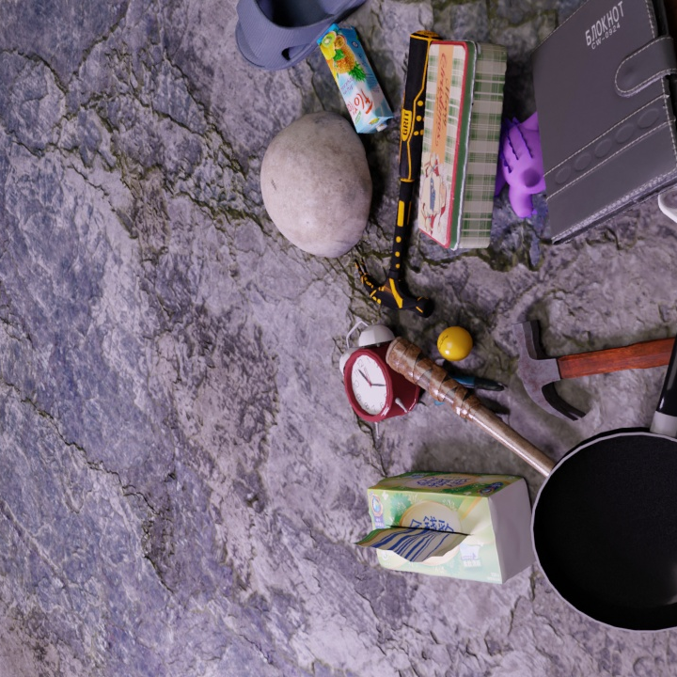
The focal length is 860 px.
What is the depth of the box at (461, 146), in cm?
89.5
